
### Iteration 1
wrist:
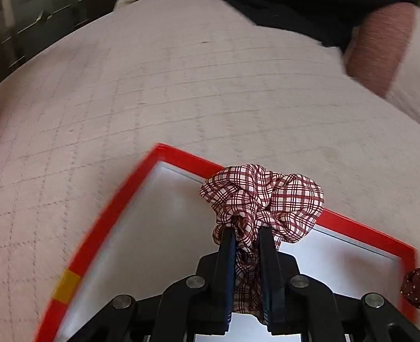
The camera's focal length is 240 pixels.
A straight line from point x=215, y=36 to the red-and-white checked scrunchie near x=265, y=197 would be 36 cm long.

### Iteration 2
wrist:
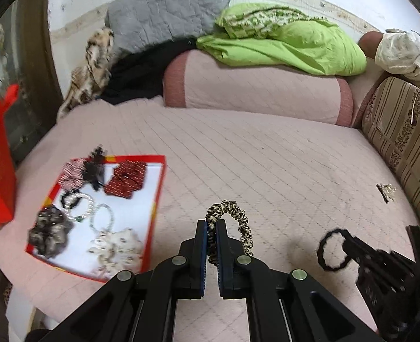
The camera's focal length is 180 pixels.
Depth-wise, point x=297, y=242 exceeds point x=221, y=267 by 18 cm.
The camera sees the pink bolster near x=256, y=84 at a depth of 57 cm.
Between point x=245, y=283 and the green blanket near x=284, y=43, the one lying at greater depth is the green blanket near x=284, y=43.

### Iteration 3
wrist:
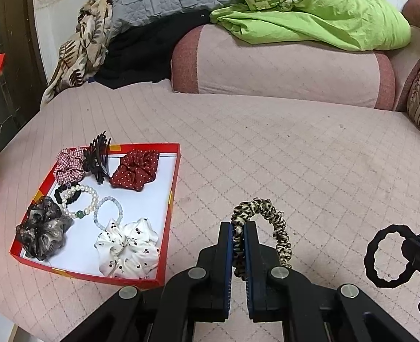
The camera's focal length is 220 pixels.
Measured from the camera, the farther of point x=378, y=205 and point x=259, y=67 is point x=259, y=67.
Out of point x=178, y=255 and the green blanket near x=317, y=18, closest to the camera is point x=178, y=255.
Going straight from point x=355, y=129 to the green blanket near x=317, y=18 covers 37 cm.

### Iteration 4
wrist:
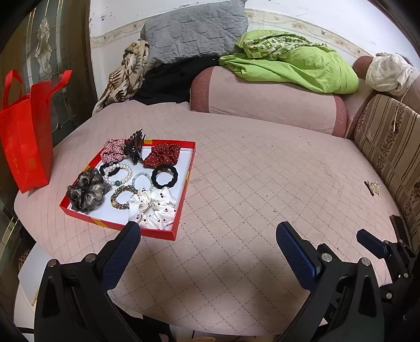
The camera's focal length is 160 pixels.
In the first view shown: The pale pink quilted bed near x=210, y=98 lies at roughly 29 cm from the camera.
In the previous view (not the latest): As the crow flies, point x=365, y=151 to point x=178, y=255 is 45 cm.
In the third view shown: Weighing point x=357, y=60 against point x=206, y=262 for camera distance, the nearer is point x=206, y=262.
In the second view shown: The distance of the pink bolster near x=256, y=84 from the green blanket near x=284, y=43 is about 21 cm.
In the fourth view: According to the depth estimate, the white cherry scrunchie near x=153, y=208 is 25 cm from the camera.
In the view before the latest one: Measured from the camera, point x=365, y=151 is 42 cm away.
